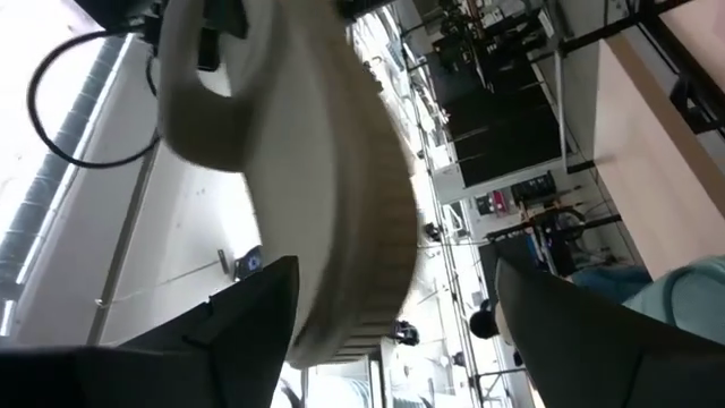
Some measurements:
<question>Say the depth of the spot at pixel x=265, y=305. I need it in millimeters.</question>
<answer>That's 78 mm.</answer>
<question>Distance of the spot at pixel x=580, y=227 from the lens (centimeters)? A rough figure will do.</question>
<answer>It's roughly 301 cm from the lens.</answer>
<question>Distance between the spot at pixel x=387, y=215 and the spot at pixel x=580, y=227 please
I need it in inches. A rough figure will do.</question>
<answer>About 134 in apart.</answer>
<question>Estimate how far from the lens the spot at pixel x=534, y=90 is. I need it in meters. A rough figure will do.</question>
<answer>About 4.41 m.</answer>
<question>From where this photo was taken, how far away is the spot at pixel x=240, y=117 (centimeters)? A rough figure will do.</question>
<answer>I'd estimate 19 cm.</answer>
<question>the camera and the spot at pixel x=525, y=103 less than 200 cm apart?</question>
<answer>Nope</answer>
